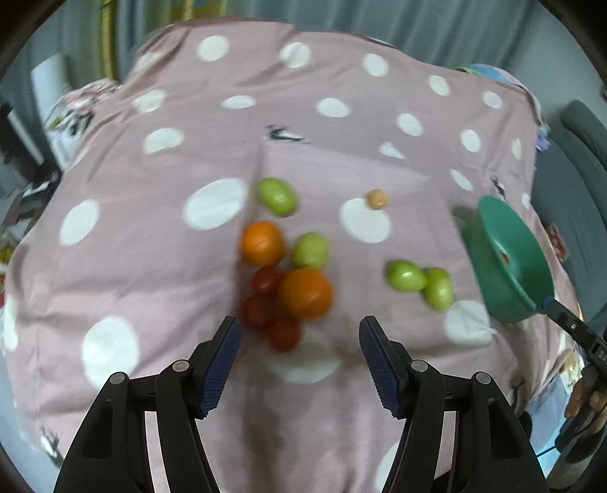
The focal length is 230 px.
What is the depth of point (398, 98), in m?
0.449
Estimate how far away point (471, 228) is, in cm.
25.8
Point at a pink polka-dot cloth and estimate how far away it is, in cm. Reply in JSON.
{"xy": [127, 272], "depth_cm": 18.5}
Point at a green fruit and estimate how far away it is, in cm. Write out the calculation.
Location: (275, 192)
Endpoints: (261, 179), (293, 212)
Span in the image = sqrt((293 - 261)**2 + (212 - 179)**2) = 46 px
Actual span ~ 5.2 cm
Distance from the camera = focal length * actual span / span in the image = 230 * 5.2 / 46 = 26.0 cm
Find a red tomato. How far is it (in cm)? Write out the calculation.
Location: (283, 334)
Endpoints: (269, 343), (300, 325)
Span in the image = sqrt((300 - 269)**2 + (343 - 325)**2) = 36 px
Actual span ~ 2.8 cm
Distance from the camera = focal length * actual span / span in the image = 230 * 2.8 / 36 = 17.9 cm
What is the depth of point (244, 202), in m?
0.225
